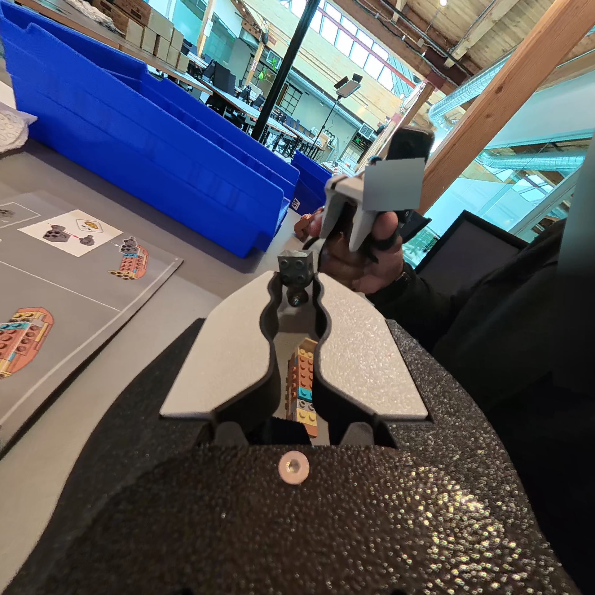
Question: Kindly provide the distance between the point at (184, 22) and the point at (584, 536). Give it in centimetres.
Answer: Straight line: 764.9 cm.

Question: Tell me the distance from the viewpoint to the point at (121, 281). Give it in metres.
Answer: Maybe 0.193 m.

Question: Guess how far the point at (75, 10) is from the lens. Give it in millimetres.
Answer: Depth: 1580 mm.

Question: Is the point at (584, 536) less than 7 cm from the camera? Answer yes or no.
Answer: No

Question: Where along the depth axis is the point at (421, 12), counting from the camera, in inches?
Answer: The point at (421, 12) sits about 163.1 in away.

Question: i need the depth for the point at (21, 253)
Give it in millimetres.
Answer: Its depth is about 165 mm.

